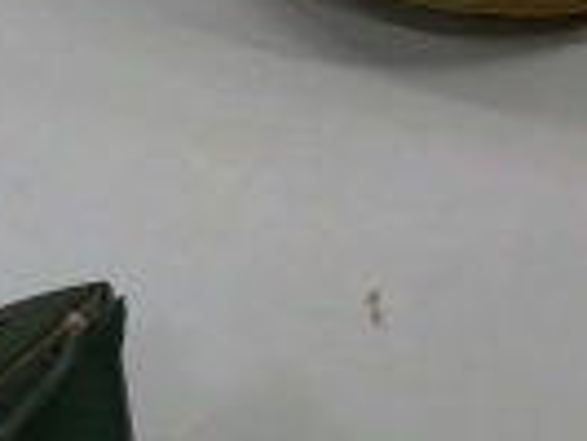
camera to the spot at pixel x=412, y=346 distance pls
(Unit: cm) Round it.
~11 cm.
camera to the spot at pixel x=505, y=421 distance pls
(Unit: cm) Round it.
~10 cm.
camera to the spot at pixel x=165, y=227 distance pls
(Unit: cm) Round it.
~13 cm.
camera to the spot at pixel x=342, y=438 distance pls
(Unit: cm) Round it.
~10 cm.
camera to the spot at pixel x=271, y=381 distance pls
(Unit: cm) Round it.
~11 cm.
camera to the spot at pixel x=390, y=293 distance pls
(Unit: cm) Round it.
~12 cm.
